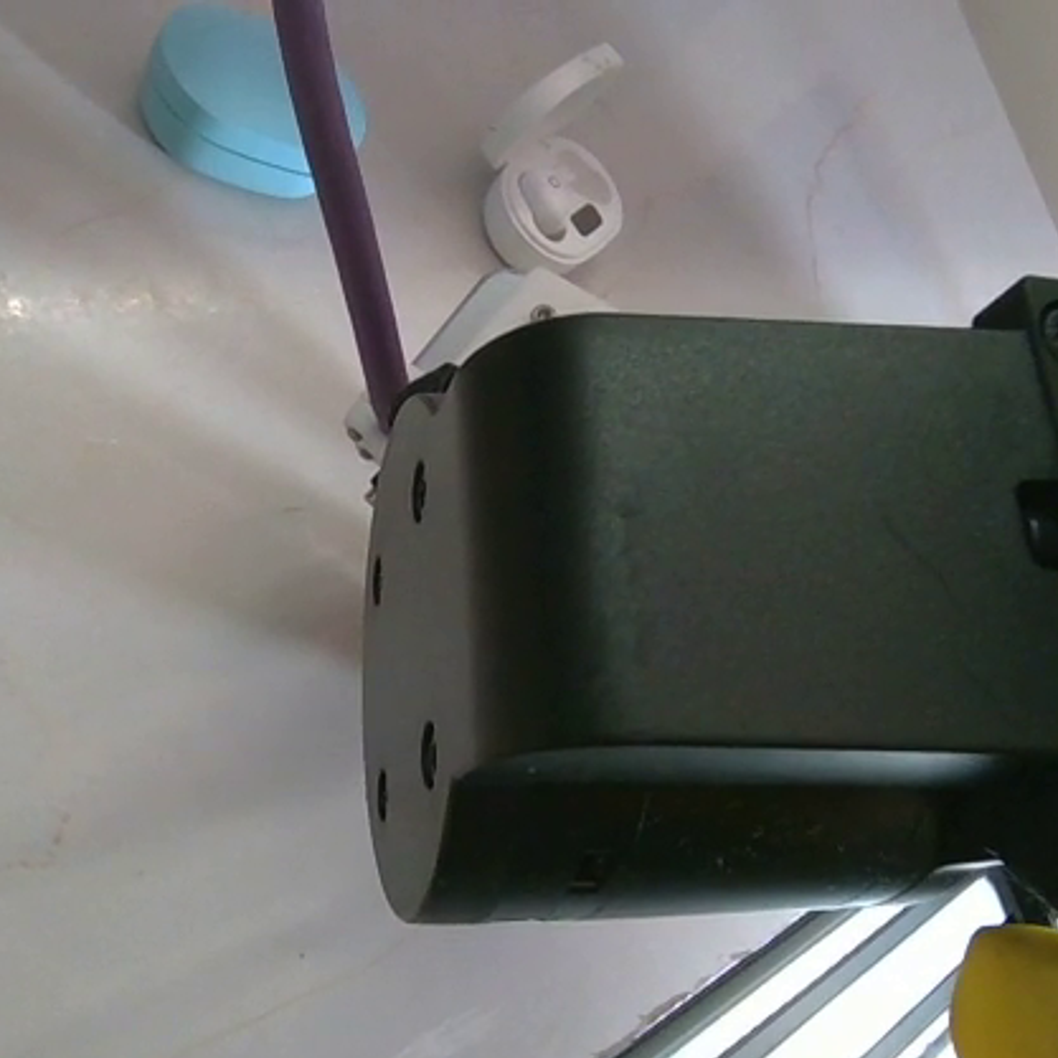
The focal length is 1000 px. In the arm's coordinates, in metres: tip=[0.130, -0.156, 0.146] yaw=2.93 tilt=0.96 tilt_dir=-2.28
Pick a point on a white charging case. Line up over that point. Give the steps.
White charging case: at (551, 214)
Where the gripper would land: (68, 977)
Gap right in the image: about 0.117 m
Gap up in the image: about 0.230 m
Image right, in the arm's axes = (cos(yaw), sin(yaw)) = (cos(2.93), sin(2.93)) = (-0.978, 0.210)
Image up, in the arm's axes = (-sin(yaw), cos(yaw)) = (-0.210, -0.978)
Move = gap right * image right + gap up * image up = 0.117 * (-0.978, 0.210) + 0.230 * (-0.210, -0.978) = (-0.163, -0.200) m
Goal = tip + move = (0.130, -0.156) + (-0.163, -0.200) = (-0.033, -0.356) m
Distance to move = sqrt((-0.163)^2 + (-0.200)^2) = 0.258 m
Already lined up (within 0.02 m)? 0.258 >= 0.02, so no
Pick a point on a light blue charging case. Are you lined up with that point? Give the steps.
Light blue charging case: at (219, 112)
Where the gripper would land: (68, 977)
Gap right in the image: about 0.004 m
Gap up in the image: about 0.204 m
Image right, in the arm's axes = (cos(yaw), sin(yaw)) = (cos(2.93), sin(2.93)) = (-0.978, 0.210)
Image up, in the arm's axes = (-sin(yaw), cos(yaw)) = (-0.210, -0.978)
Move = gap right * image right + gap up * image up = 0.004 * (-0.978, 0.210) + 0.204 * (-0.210, -0.978) = (-0.047, -0.199) m
Goal = tip + move = (0.130, -0.156) + (-0.047, -0.199) = (0.083, -0.355) m
Distance to move = sqrt((-0.047)^2 + (-0.199)^2) = 0.204 m
Lined up (within 0.02 m)? 0.204 >= 0.02, so no
